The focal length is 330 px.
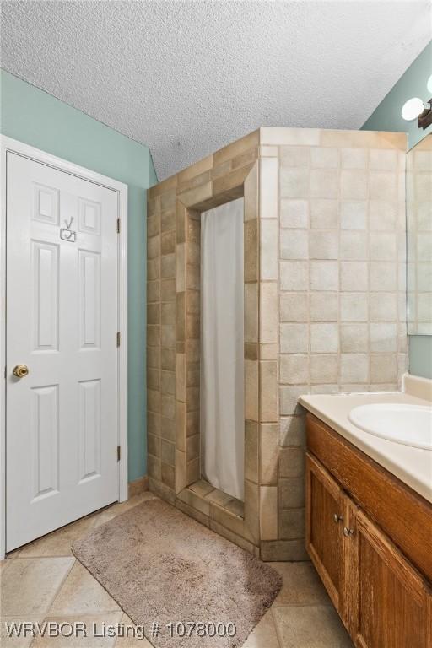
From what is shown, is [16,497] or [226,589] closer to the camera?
[226,589]

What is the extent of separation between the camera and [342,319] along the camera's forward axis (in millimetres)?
1646

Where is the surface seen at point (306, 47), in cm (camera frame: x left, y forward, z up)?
(-42, 155, 129)

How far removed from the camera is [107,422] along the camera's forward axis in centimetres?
217

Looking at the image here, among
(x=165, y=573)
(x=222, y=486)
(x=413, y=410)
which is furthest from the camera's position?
(x=222, y=486)

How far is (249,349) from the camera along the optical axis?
1689 mm

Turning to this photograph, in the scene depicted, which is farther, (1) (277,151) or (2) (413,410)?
(1) (277,151)

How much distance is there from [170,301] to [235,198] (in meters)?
0.77

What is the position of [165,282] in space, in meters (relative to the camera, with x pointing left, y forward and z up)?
(0.34, 2.23, 0.28)

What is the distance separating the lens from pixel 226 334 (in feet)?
6.59

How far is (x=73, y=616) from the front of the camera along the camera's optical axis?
4.41ft

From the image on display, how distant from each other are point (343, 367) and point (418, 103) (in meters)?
1.22

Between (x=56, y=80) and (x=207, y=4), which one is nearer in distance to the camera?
(x=207, y=4)

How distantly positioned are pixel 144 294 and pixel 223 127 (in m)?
1.23

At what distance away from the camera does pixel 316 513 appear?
1.43 metres

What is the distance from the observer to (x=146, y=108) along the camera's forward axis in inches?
78.5

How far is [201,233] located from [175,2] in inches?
42.2

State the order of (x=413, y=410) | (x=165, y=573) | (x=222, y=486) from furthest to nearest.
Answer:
(x=222, y=486) > (x=165, y=573) > (x=413, y=410)

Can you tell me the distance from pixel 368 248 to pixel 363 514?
1.19m

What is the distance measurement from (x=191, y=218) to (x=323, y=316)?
103 cm

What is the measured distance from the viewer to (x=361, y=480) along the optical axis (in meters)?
1.04

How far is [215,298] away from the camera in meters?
2.07

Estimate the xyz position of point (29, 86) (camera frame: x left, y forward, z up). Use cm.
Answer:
(102, 181, 129)
